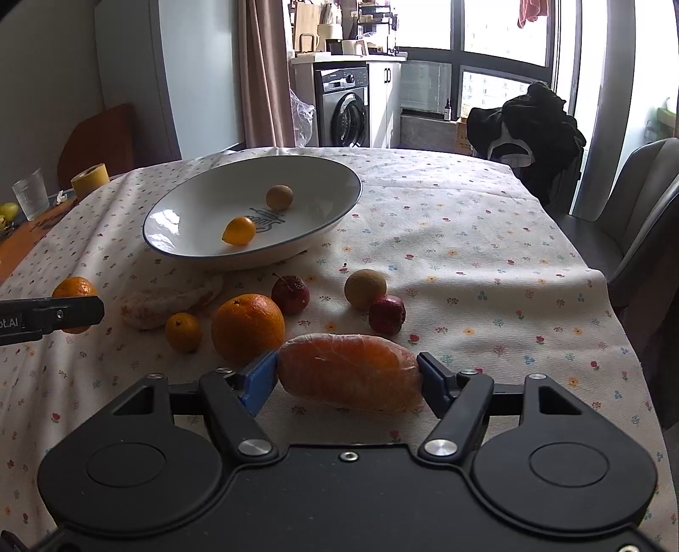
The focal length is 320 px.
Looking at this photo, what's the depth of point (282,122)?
Approx. 1205 mm
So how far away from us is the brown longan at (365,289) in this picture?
Approx. 200 mm
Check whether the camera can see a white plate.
Yes
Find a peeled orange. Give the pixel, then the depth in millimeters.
(350,372), 124 mm
